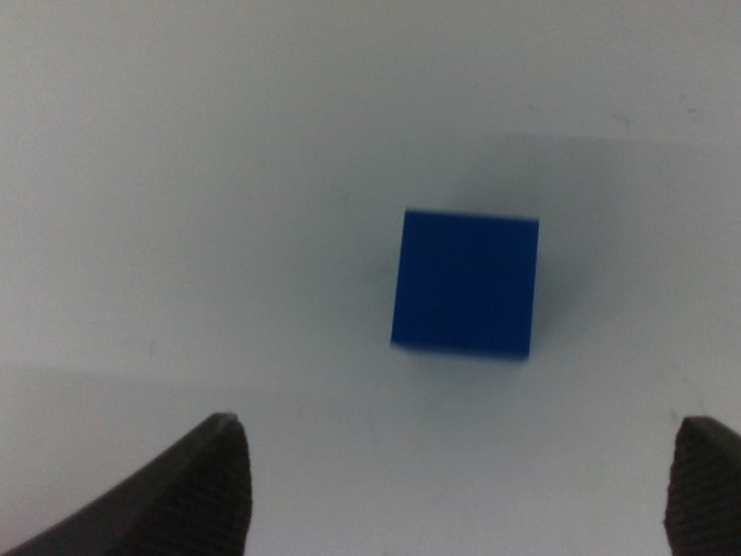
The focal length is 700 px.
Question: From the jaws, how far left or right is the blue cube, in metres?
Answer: 0.008 right

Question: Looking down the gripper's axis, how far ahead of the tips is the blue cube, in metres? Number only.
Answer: 0.135

